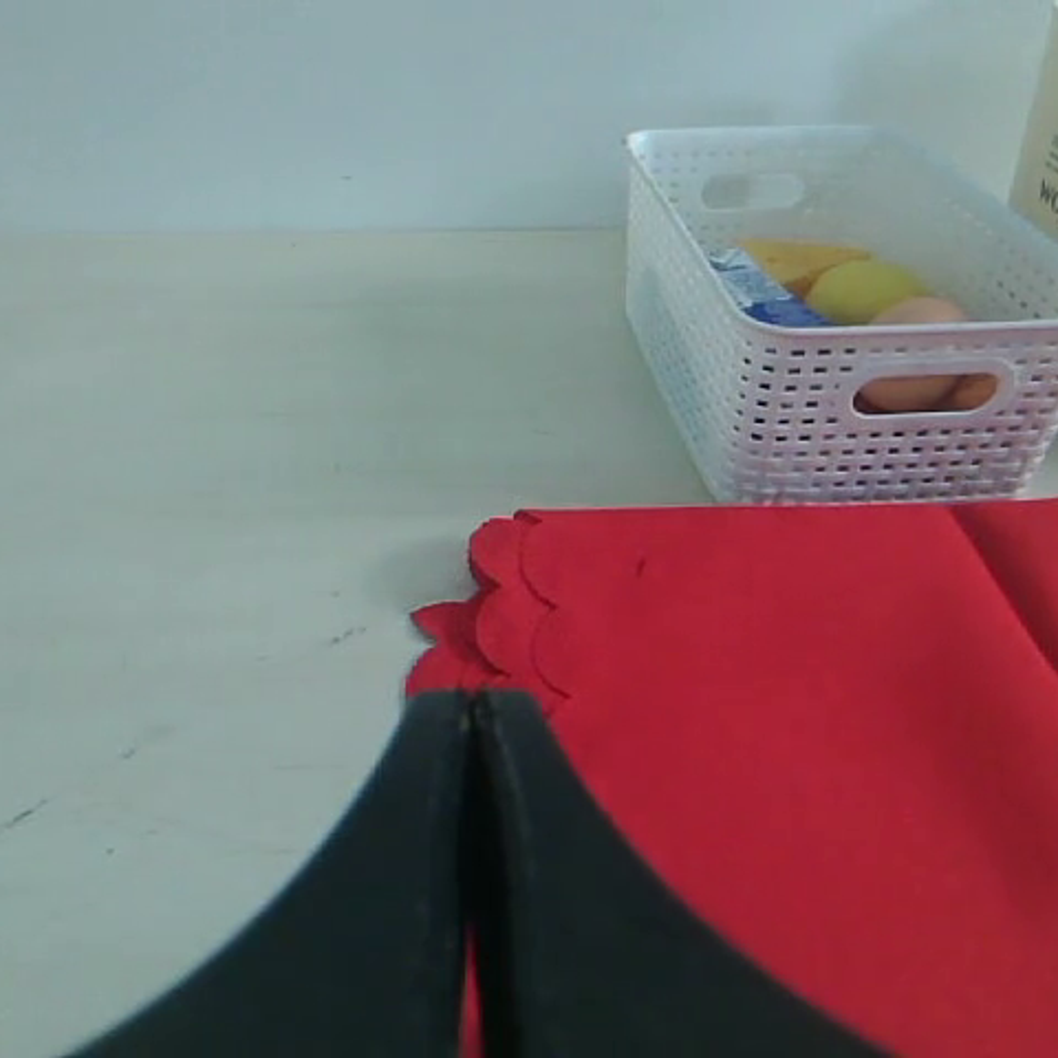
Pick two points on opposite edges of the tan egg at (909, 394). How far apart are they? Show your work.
Physical size ≈ 3.3 cm
Opposite edges: (863, 397), (948, 392)
Apparent size = √((948 - 863)² + (397 - 392)²) = 85 px
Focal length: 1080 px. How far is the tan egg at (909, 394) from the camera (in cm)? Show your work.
Distance = focal length · physical size / apparent size = 1080 · 3.3 / 85 = 41.9 cm
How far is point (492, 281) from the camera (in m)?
0.607
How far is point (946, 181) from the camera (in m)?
0.508
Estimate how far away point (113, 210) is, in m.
0.649
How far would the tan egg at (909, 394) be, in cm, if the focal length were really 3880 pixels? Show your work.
Distance = focal length · physical size / apparent size = 3880 · 3.3 / 85 = 150.6 cm
